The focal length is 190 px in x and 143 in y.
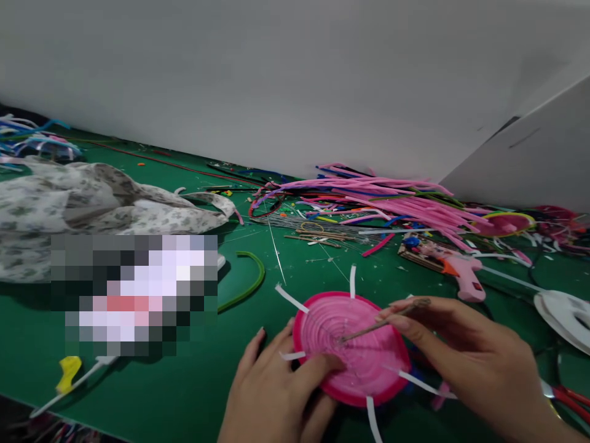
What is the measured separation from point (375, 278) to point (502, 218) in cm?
38.7

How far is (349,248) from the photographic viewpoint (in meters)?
0.363

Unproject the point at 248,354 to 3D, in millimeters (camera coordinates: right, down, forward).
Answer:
(-49, 184, 196)

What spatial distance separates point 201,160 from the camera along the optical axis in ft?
1.880

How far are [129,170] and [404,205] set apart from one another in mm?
684

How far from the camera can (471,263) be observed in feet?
1.082

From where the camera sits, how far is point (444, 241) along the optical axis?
427 millimetres

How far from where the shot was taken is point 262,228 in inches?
14.62

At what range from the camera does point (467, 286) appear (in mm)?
292

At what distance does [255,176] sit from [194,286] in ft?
1.321

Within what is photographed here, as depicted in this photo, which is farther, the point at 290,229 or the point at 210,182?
the point at 210,182

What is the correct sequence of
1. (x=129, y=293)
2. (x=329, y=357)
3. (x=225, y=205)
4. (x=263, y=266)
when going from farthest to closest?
(x=225, y=205), (x=263, y=266), (x=129, y=293), (x=329, y=357)

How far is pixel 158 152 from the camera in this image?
0.564 metres

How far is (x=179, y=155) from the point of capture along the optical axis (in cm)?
57.3

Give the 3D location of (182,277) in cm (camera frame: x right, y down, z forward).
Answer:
(-14.4, 9.5, 24.0)

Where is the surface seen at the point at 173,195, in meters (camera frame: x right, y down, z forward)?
(-0.221, -0.061, 0.341)

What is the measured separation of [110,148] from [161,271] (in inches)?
23.43

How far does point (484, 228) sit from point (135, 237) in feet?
2.348

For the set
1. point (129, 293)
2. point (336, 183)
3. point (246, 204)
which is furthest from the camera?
point (336, 183)

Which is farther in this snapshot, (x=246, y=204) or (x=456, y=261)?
(x=246, y=204)

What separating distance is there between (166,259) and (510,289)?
549 mm

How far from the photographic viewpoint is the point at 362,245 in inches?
14.74
